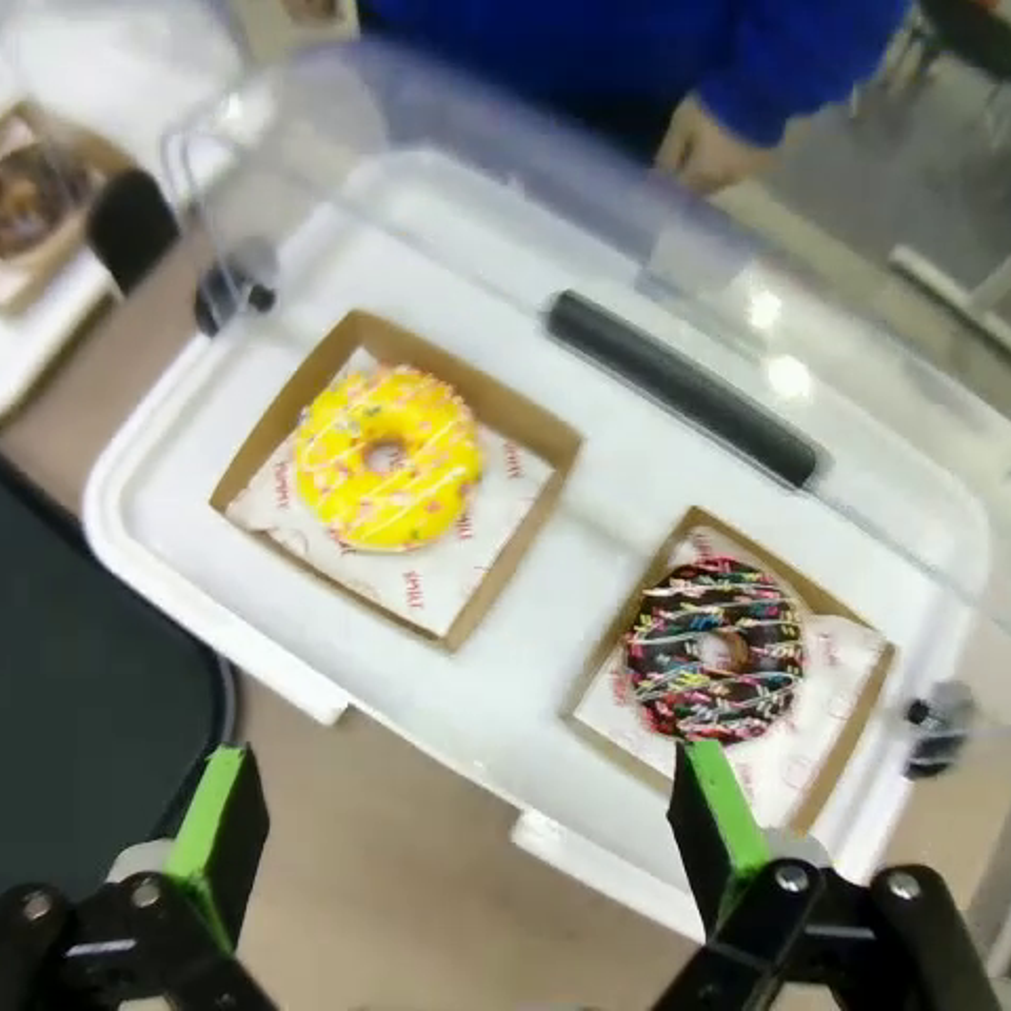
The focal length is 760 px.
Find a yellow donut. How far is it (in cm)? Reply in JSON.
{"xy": [401, 409], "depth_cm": 35.8}
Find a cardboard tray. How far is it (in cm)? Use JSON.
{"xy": [519, 420], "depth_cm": 38.2}
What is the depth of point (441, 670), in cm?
36.7
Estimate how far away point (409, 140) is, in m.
0.234
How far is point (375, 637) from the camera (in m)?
0.367
